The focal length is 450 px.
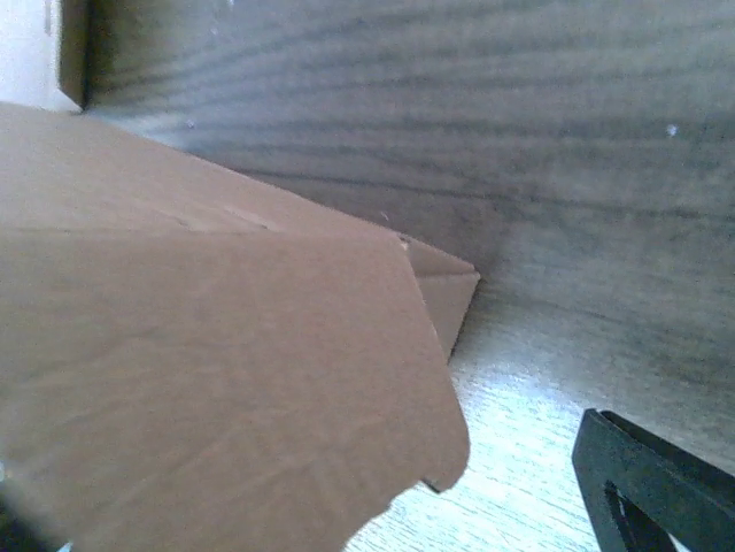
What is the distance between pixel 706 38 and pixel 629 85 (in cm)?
1.8

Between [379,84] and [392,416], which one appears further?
[379,84]

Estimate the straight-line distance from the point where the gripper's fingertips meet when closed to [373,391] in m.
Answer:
0.029

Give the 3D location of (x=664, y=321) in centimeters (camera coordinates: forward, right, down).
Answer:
(11.9, 8.0, 1.2)

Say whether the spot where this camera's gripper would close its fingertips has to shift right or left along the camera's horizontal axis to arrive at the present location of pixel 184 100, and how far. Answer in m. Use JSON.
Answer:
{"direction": "left", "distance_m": 0.100}

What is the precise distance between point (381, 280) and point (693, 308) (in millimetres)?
87

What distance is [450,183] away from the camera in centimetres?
15.3

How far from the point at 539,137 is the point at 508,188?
1.7cm

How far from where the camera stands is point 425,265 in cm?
12.1

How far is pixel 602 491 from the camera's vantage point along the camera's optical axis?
3.32 inches

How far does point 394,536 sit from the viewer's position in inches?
6.66

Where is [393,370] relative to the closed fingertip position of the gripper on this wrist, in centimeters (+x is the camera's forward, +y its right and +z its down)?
(-1.9, 0.3, -1.8)

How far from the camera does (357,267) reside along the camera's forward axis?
0.082m

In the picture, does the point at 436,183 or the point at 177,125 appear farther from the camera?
the point at 177,125

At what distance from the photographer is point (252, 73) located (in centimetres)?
21.0

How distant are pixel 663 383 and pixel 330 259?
0.100m

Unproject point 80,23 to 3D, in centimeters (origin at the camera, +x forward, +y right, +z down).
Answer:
(28.7, -18.4, -16.3)

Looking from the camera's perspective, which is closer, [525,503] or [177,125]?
[525,503]

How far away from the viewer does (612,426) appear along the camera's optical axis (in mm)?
82

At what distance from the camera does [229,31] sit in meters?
0.219

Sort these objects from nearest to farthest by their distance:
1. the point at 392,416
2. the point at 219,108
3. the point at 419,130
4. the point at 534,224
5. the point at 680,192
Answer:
the point at 392,416, the point at 680,192, the point at 534,224, the point at 419,130, the point at 219,108

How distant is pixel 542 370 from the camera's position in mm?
137

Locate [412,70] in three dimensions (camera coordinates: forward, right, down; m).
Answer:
(0.161, 0.017, -0.074)

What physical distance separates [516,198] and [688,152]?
45mm

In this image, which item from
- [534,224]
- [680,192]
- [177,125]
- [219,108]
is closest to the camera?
[680,192]

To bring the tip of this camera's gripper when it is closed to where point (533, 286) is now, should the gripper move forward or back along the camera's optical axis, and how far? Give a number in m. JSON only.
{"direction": "forward", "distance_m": 0.043}
